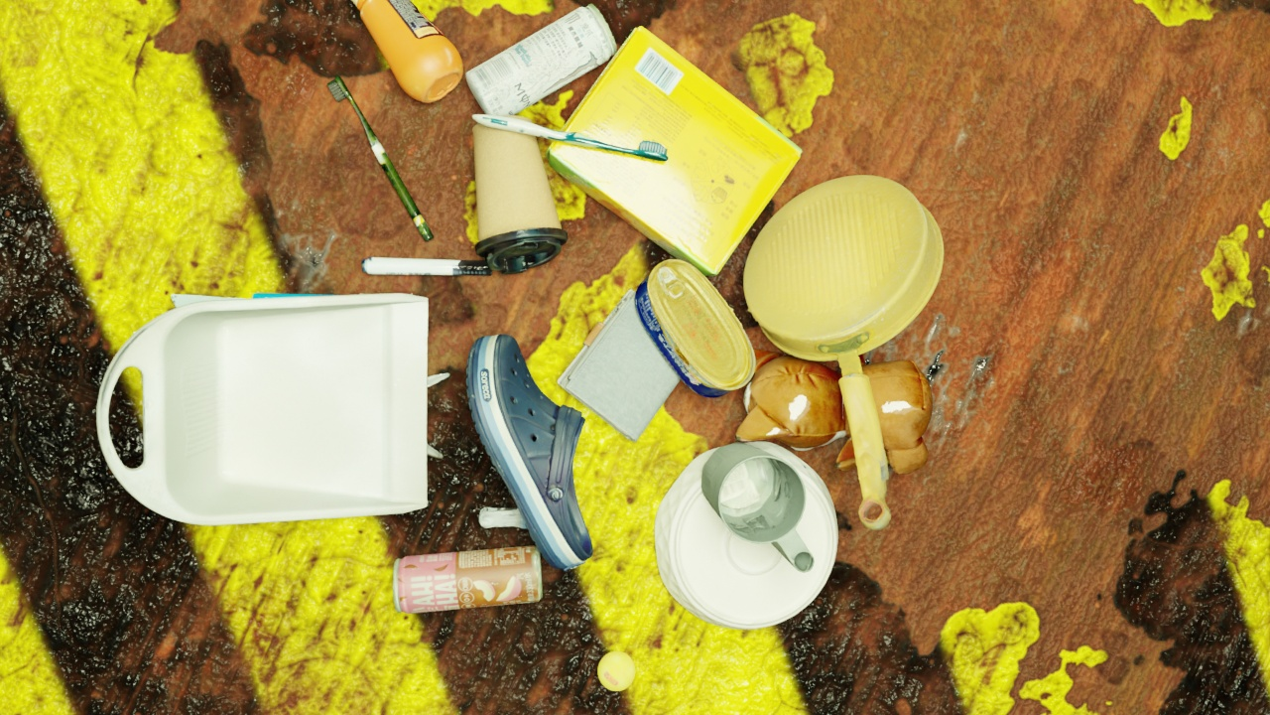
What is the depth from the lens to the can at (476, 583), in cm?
93.5
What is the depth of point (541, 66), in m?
0.883
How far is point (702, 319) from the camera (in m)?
0.901
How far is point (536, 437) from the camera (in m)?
0.864
